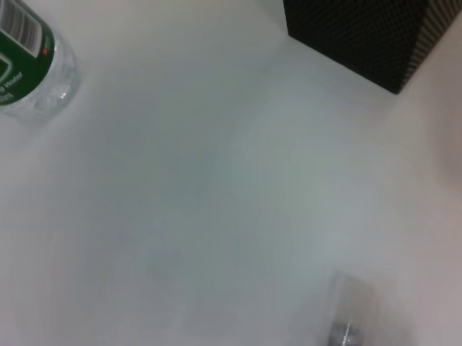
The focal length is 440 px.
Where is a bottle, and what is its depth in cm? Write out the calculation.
Pixel: (39, 76)
Opposite edges: (39, 17), (39, 120)
Size in the image = 120 - 17 = 103 px
Real size: about 6.1 cm
Distance = focal length * real size / size in the image = 440 * 6.1 / 103 = 26.1 cm
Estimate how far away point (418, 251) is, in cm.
20.9
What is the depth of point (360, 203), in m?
0.220
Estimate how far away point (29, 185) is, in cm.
26.3
